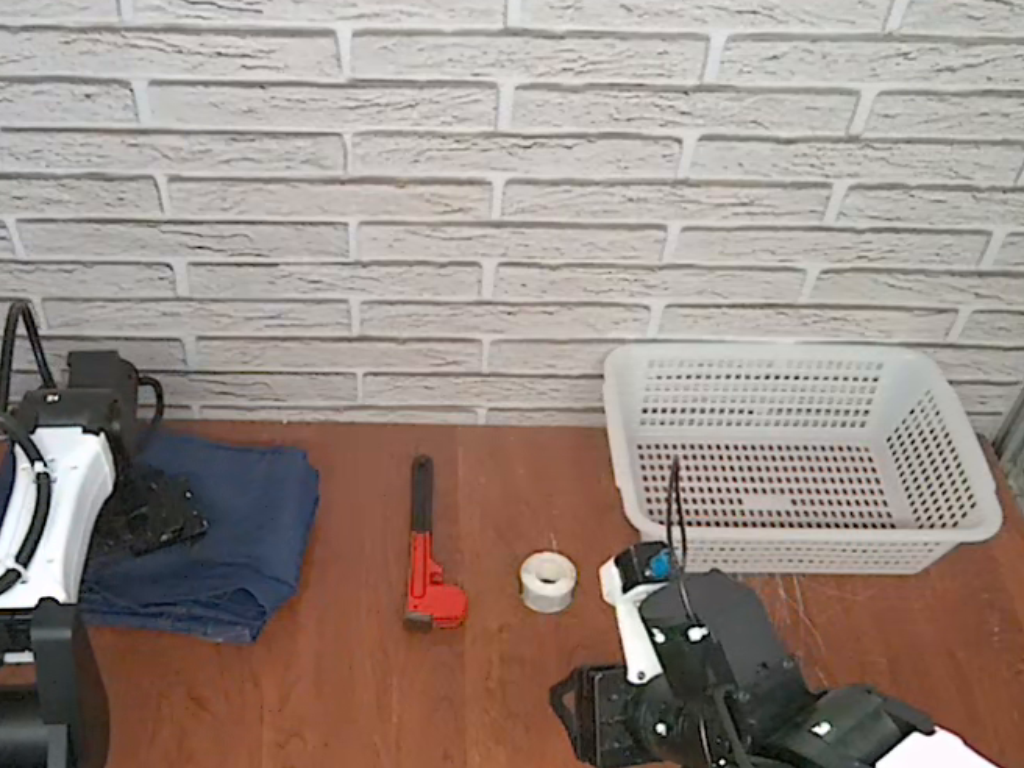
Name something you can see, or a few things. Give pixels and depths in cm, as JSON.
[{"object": "red black pipe wrench", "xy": [433, 601], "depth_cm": 108.9}, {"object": "white tape roll", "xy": [550, 583], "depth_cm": 109.9}]
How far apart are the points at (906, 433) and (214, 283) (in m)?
0.74
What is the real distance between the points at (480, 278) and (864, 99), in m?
0.38
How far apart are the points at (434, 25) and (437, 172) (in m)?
0.14
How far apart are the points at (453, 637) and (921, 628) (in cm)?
45.8
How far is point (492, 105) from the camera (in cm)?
99.1
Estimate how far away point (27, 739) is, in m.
0.72
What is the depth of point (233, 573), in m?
1.07
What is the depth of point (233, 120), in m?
1.00
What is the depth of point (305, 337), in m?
1.19
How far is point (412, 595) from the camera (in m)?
1.09
